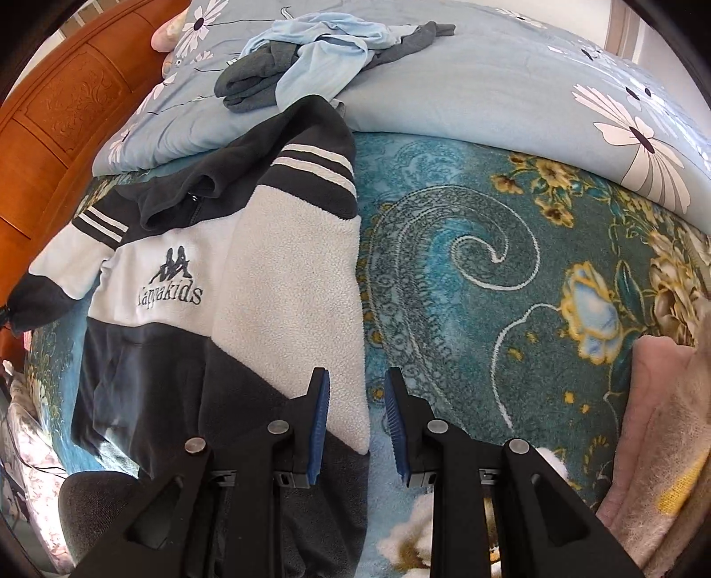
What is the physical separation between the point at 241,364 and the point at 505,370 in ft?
0.572

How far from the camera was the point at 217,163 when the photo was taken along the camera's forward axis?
8.59 inches

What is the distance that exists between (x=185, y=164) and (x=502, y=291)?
47.3cm

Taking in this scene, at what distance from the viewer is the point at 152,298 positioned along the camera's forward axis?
0.239m

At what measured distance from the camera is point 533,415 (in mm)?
146

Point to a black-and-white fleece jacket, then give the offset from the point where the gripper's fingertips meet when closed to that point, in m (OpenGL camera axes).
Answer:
(284, 266), offset (-0.044, 0.060, -0.032)

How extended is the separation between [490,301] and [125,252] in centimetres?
44.5

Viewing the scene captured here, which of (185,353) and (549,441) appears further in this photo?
(185,353)

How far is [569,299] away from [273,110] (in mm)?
365

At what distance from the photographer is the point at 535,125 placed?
0.185m

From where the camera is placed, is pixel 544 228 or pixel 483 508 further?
pixel 544 228

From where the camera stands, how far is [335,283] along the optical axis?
0.524 ft

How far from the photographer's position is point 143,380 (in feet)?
0.636

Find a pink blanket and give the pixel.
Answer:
(666, 423)

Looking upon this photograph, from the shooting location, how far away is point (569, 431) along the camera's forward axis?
0.133m

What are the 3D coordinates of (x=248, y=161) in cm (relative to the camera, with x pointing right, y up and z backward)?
(-10.9, 14.7, -23.6)

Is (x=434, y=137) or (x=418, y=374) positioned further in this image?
(x=434, y=137)

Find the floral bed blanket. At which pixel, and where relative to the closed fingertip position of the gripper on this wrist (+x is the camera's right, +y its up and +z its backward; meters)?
(489, 275), offset (0.100, 0.059, -0.057)

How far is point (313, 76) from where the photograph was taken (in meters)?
0.223

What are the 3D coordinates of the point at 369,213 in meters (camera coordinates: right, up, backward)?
(0.013, 0.079, -0.226)
